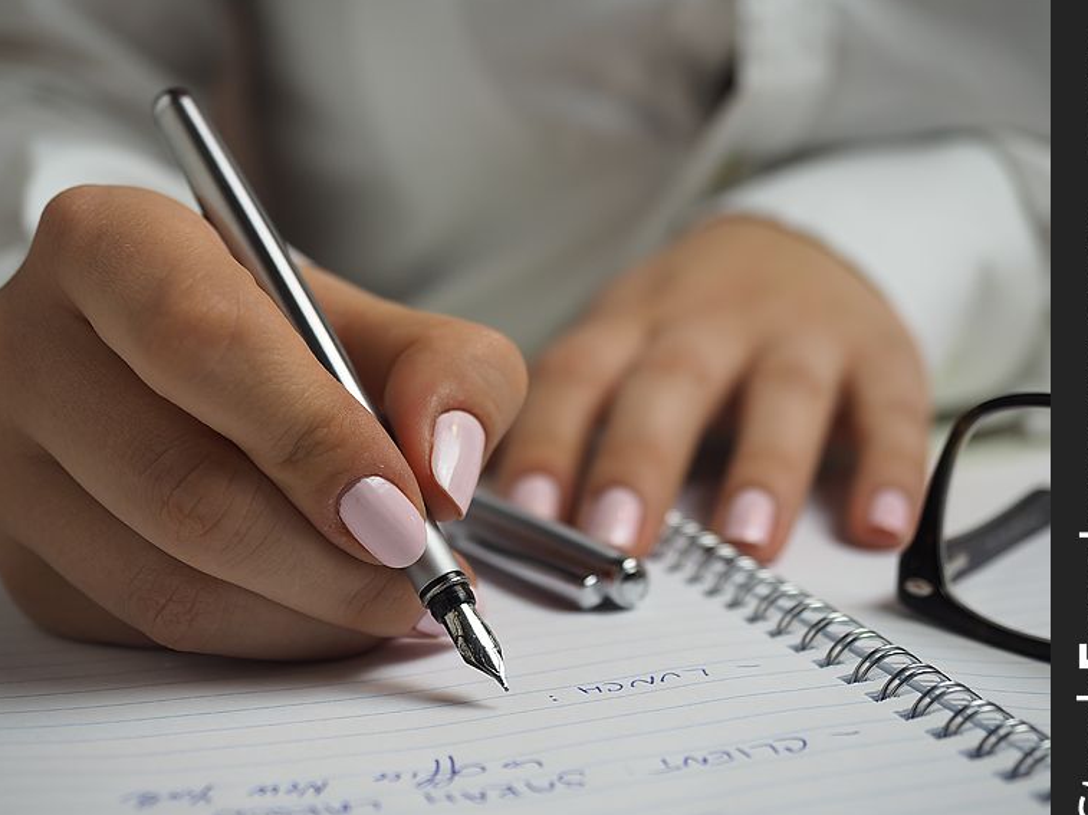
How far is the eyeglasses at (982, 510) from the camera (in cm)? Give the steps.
Edges: (1014, 393), (1014, 654)
Real size: about 8.5 cm
Size in the image = 654 - 393 = 261 px
Focal length: about 1200 px
Distance = focal length * real size / size in the image = 1200 * 8.5 / 261 = 39.1 cm
